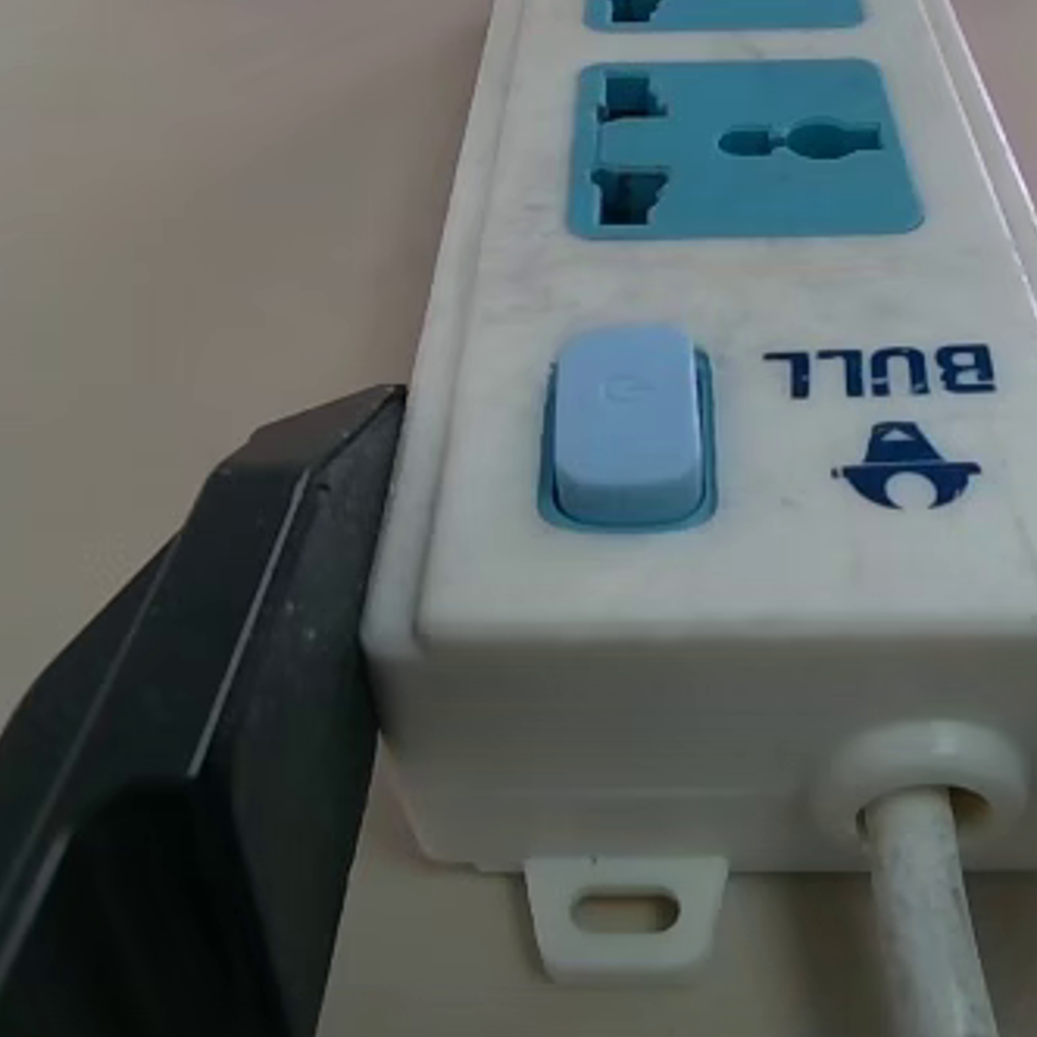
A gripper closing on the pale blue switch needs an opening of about 0.4 inches.
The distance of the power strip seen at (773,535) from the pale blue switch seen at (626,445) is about 0.5 inches.
